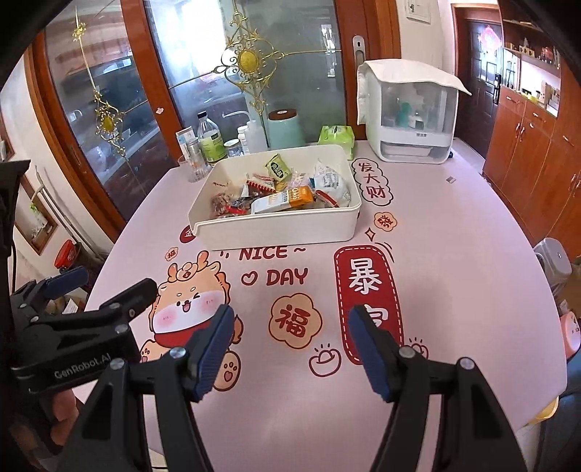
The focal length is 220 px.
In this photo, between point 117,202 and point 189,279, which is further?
point 117,202

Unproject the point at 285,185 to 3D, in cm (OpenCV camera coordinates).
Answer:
(-1.3, -15.1, 50.8)

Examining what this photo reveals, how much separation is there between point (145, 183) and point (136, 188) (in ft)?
0.248

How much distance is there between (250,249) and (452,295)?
0.381 m

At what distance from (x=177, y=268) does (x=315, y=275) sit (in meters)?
0.285

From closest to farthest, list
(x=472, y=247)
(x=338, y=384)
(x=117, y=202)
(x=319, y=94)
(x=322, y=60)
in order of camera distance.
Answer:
(x=338, y=384) < (x=472, y=247) < (x=322, y=60) < (x=319, y=94) < (x=117, y=202)

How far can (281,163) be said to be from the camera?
1.667 feet

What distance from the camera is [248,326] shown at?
32.4cm

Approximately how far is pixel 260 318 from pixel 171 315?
172mm

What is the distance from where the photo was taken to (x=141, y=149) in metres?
0.778

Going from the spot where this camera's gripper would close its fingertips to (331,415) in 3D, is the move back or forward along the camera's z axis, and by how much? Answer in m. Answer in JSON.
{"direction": "forward", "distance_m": 0.095}

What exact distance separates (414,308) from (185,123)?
0.882m

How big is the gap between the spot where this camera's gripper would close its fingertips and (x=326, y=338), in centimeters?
19.5

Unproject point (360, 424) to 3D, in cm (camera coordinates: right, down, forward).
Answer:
(8.8, 22.3, 20.9)

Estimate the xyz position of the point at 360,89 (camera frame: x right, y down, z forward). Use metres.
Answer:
(0.204, -0.471, 0.503)

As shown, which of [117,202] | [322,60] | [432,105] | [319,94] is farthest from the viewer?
[117,202]

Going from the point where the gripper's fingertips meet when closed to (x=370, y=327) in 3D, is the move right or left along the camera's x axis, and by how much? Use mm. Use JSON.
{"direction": "right", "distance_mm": 36}

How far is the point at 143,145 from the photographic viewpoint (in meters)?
0.764

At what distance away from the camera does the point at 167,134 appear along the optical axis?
2.175 ft

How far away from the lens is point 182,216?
0.536 metres

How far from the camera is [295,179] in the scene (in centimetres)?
48.5

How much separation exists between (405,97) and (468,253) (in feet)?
1.349

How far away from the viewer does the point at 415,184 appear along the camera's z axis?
484 millimetres

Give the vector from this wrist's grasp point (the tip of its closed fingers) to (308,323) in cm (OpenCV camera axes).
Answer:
(2.5, 7.2, 18.5)

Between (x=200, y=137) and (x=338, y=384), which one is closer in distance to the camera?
(x=338, y=384)

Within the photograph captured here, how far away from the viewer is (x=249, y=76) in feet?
1.770

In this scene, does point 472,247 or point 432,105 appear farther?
point 432,105
